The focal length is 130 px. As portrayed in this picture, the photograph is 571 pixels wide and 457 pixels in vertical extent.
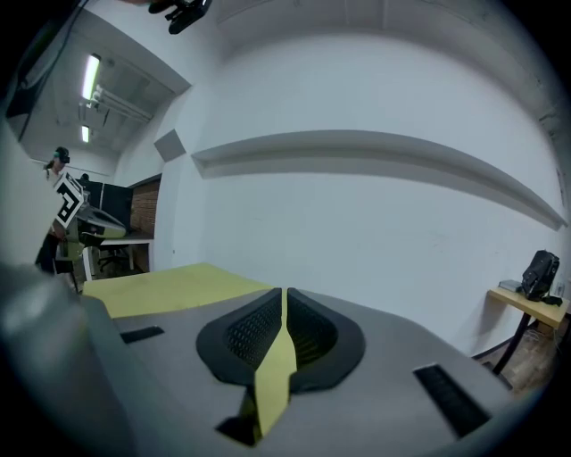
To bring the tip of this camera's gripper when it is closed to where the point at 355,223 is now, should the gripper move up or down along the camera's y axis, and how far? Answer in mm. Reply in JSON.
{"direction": "up", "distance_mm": 65}

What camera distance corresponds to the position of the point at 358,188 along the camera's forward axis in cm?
60.9

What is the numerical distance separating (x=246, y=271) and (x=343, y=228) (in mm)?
625

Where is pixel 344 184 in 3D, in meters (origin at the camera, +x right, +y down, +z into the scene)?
(0.295, -0.211, 0.631)

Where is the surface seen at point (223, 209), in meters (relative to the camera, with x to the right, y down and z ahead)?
(-0.437, -0.116, 0.881)

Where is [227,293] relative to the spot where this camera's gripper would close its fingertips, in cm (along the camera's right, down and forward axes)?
(-19.9, 18.5, 31.7)

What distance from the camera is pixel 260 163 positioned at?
2.597 feet

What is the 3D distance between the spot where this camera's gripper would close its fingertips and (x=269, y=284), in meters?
0.717

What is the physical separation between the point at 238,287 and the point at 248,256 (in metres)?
0.337

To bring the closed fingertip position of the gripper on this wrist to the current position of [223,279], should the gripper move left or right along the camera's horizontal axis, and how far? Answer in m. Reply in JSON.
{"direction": "left", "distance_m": 0.265}

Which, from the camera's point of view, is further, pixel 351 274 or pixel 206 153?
pixel 206 153

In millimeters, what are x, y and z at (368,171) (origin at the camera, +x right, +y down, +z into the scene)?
(418, -274, 590)

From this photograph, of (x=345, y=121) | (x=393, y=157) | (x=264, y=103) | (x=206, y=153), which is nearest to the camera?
(x=345, y=121)

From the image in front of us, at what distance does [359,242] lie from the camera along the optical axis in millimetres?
603

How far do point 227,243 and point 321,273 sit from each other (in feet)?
2.081

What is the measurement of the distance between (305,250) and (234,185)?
62.8cm

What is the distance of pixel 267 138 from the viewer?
63.0 centimetres

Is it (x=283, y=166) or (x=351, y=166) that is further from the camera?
(x=283, y=166)

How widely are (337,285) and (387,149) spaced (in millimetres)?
745

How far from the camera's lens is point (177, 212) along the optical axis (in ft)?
2.629

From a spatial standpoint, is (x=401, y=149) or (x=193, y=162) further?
(x=193, y=162)

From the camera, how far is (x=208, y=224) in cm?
93.2

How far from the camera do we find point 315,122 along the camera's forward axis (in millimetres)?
518

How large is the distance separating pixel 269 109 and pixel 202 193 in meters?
0.789

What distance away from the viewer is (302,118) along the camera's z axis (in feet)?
1.762

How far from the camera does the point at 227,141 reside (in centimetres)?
67.3

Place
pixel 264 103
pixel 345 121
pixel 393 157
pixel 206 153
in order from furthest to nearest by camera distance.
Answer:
1. pixel 206 153
2. pixel 264 103
3. pixel 393 157
4. pixel 345 121
